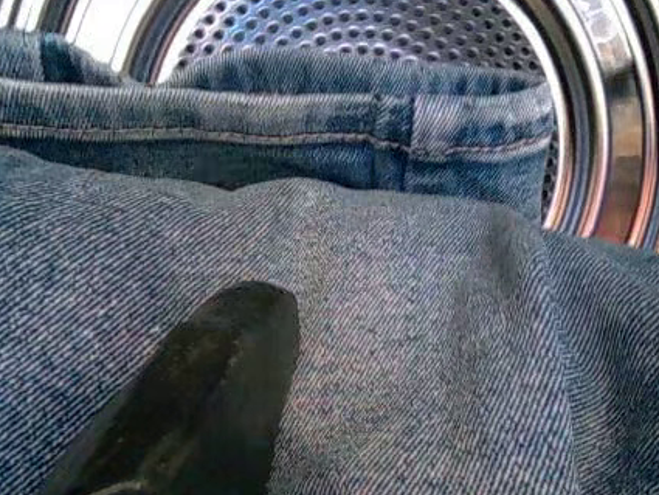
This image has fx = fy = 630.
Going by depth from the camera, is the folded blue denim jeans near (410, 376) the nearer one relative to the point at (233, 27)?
Yes.
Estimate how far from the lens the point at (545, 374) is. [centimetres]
9.0 cm.
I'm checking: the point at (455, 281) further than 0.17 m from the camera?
No.
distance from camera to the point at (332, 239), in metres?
0.122 m.
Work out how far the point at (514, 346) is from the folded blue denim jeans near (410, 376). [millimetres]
17 mm.
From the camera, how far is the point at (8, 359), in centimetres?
9.3 cm.
